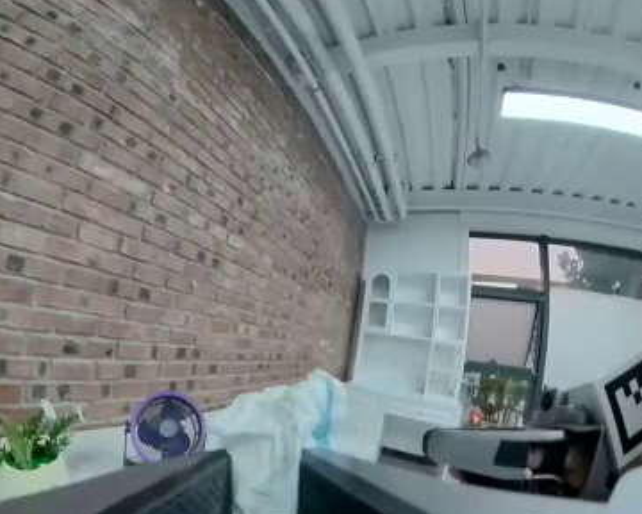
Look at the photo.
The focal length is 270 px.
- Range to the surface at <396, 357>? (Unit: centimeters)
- 252.8 centimeters
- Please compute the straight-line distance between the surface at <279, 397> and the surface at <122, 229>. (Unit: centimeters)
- 74.1 centimeters
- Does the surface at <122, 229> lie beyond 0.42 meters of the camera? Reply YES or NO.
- YES
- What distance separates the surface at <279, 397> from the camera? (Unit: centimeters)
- 9.9 centimeters
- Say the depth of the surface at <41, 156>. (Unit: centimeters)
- 41.8 centimeters
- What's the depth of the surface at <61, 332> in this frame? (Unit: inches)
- 16.9 inches
